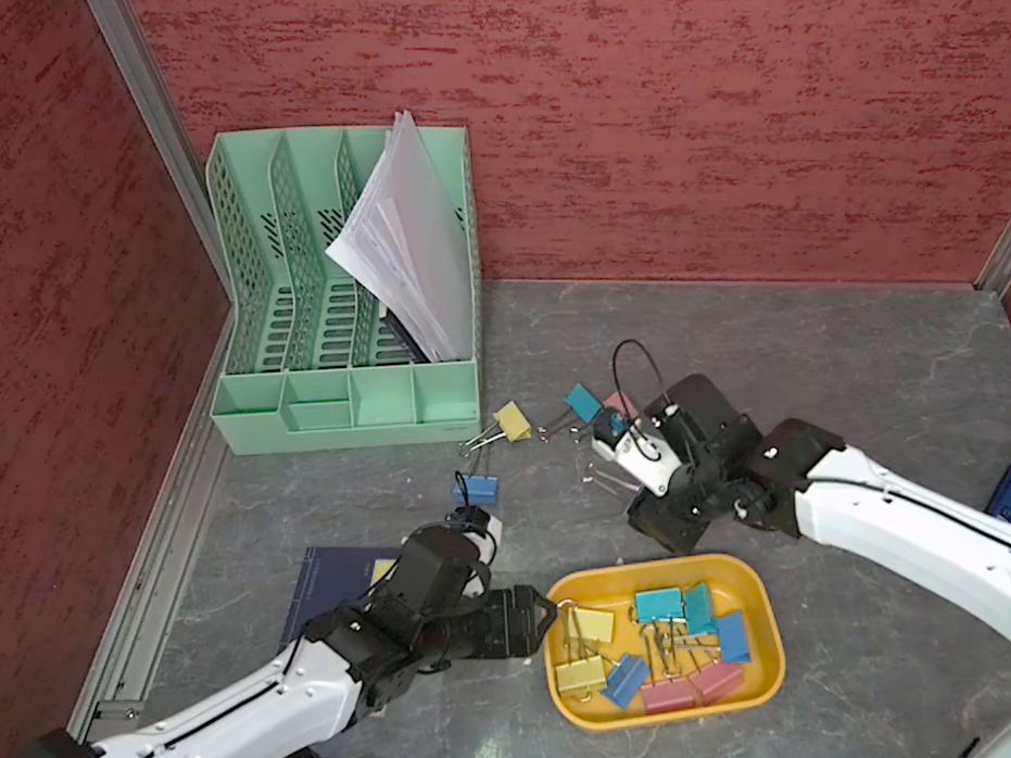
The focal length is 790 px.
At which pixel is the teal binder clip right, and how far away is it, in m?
(700, 599), 0.887 m
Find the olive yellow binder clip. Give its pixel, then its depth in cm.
(590, 626), 86.8 cm
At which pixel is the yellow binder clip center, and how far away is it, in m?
(576, 673), 0.835 m
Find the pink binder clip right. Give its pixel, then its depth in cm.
(718, 682), 83.1 cm
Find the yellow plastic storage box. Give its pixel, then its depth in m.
(662, 642), 0.876 m
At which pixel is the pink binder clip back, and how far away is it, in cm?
(677, 694), 84.5 cm
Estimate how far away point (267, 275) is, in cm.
119.4
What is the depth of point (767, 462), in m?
0.602
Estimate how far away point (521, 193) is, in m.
1.135
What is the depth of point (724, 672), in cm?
85.2
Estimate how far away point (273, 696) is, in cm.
54.2
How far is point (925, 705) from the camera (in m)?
0.847
